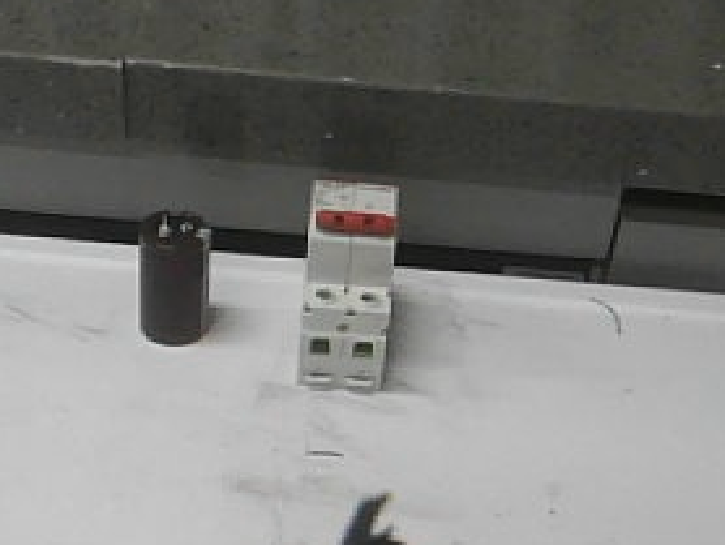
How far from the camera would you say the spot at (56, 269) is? The camera is 58.4 cm from the spot at (56, 269).
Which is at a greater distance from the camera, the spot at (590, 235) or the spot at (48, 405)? the spot at (590, 235)
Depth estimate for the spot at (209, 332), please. Estimated at 55.6 cm.
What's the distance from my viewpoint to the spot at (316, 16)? Its depth is about 60.7 cm.
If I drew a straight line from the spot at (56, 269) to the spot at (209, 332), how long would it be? Approximately 8.4 cm.
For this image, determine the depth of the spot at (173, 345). 54.7 cm, roughly.
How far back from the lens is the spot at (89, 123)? That's 56.6 cm.
